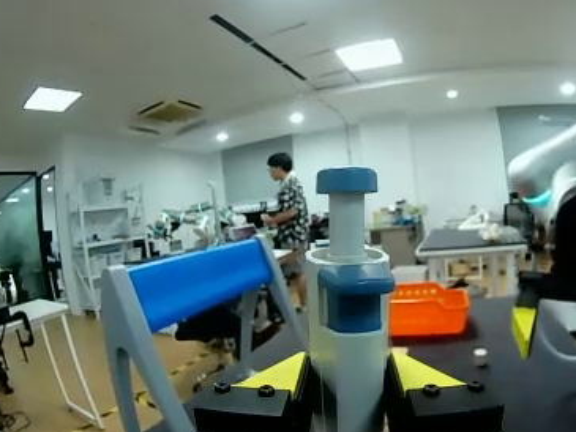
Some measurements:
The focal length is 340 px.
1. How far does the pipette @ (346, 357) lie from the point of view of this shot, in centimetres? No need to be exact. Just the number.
9
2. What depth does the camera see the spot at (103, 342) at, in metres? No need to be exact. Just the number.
2.90
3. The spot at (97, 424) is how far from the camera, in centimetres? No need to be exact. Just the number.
143
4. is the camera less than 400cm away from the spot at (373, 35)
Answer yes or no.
yes
